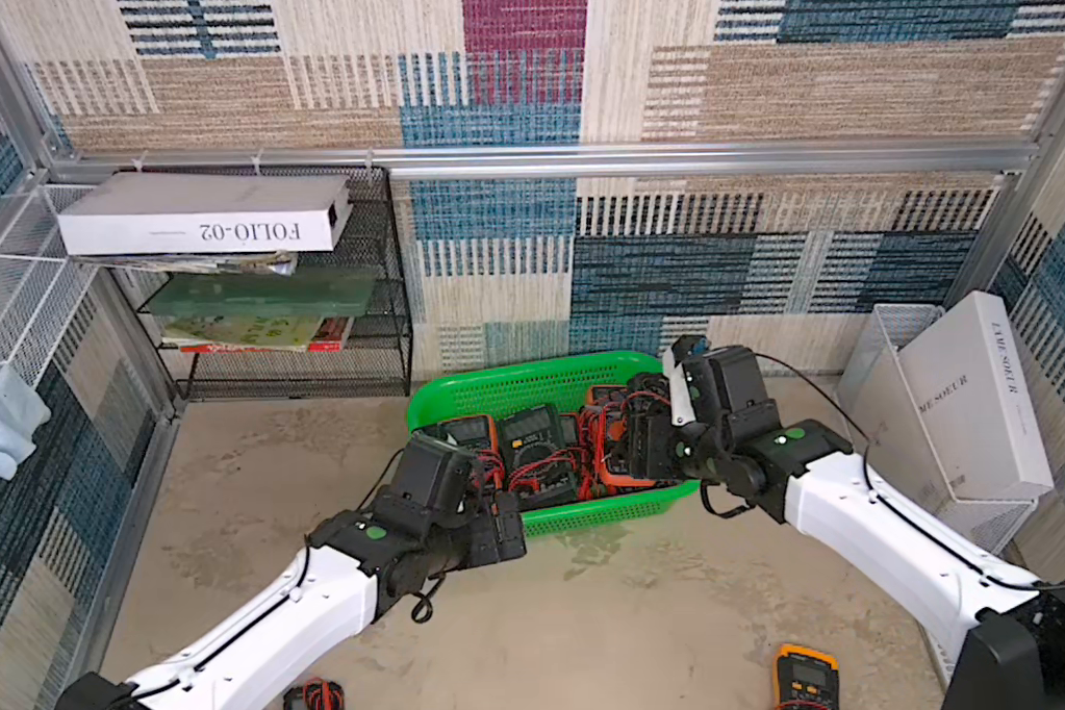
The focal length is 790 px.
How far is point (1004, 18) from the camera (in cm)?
85.8
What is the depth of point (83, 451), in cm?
104.5
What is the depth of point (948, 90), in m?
0.92
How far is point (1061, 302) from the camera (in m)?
0.96
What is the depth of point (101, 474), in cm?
109.2
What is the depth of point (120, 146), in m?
0.94
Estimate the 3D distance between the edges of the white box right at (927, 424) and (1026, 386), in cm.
11.3
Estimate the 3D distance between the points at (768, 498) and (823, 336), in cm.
66.7
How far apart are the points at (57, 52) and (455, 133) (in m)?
0.44
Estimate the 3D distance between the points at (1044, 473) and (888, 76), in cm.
47.9
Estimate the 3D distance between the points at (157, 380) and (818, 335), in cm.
101.1
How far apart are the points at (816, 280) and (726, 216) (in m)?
0.19
